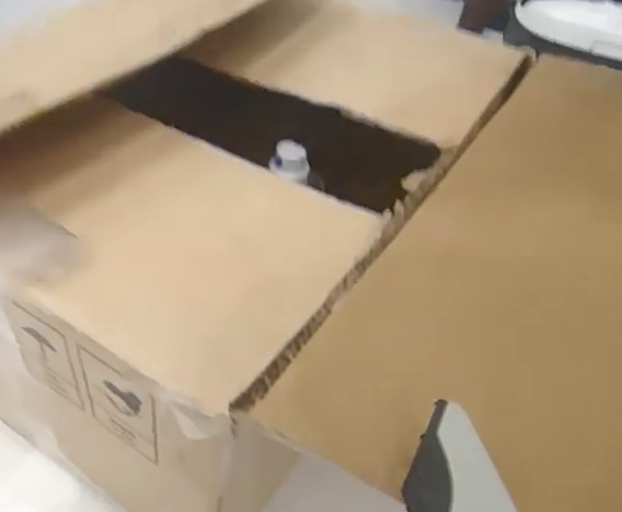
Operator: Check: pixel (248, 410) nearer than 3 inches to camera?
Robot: no
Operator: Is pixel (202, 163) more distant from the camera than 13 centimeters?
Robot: yes
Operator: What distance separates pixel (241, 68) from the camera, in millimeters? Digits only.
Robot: 304
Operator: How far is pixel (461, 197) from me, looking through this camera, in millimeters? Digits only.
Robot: 237
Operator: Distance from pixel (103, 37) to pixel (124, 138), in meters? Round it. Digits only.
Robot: 0.06
